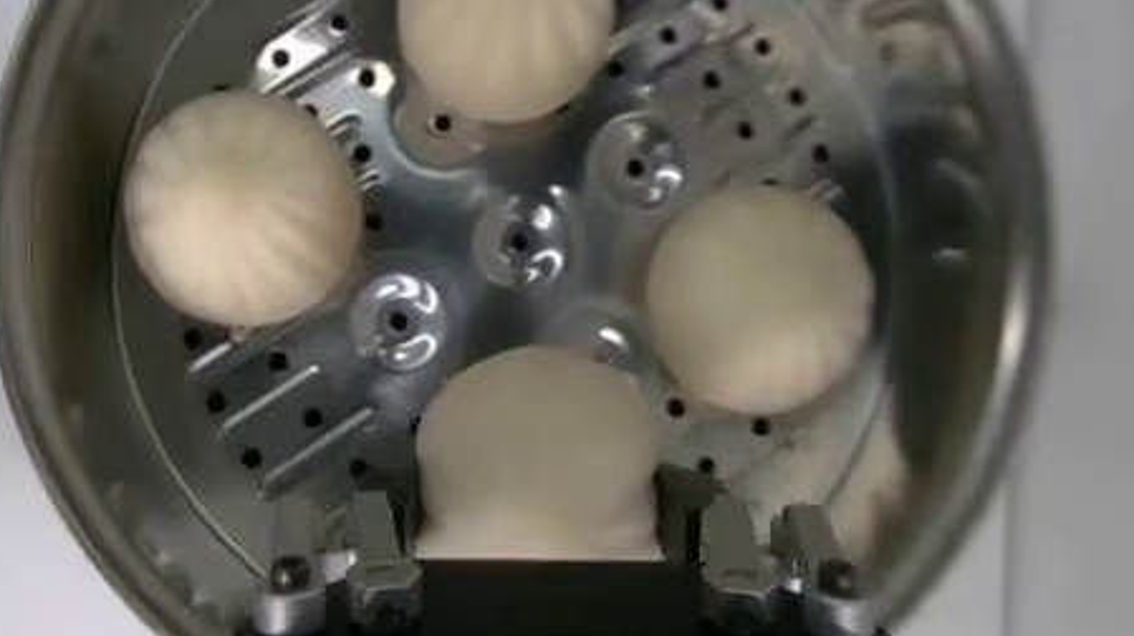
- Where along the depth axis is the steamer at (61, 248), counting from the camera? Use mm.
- roughly 247 millimetres
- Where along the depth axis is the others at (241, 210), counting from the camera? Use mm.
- roughly 246 millimetres
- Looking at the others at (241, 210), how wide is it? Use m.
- roughly 0.073 metres
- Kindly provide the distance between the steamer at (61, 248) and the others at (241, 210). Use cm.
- roughly 5.6 centimetres
